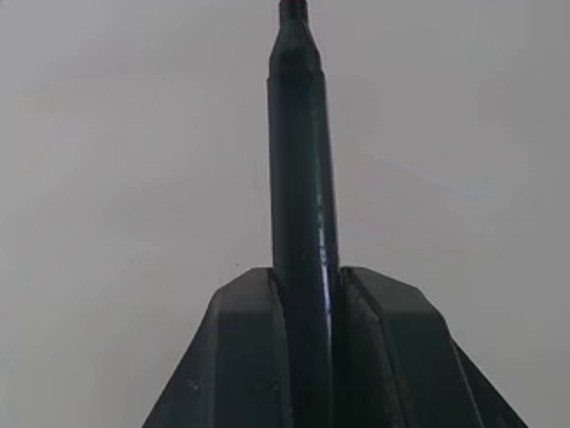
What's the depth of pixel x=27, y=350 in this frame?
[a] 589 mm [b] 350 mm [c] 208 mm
c
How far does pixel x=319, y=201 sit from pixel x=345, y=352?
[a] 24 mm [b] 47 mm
a
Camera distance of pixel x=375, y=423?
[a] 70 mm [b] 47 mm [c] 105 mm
a
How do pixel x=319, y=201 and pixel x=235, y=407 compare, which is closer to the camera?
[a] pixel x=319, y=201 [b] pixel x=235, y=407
b
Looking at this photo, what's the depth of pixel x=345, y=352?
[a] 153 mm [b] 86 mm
b
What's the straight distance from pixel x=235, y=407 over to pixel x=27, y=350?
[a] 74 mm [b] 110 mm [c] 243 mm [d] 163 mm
d
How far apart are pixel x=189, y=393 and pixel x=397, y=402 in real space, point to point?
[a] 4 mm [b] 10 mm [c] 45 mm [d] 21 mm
d
